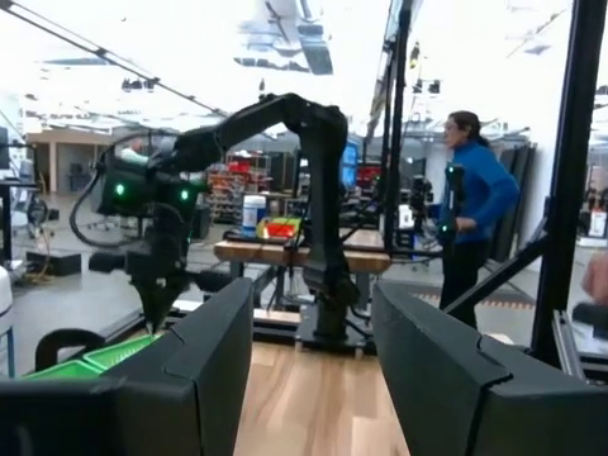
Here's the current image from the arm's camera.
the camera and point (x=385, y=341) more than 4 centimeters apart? yes
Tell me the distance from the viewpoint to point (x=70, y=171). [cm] about 478.5 centimeters
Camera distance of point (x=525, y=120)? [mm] about 4006 millimeters
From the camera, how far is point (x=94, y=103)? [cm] about 465.1 centimeters
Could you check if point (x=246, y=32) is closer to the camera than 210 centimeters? no
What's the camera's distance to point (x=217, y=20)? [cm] about 411.0 centimeters
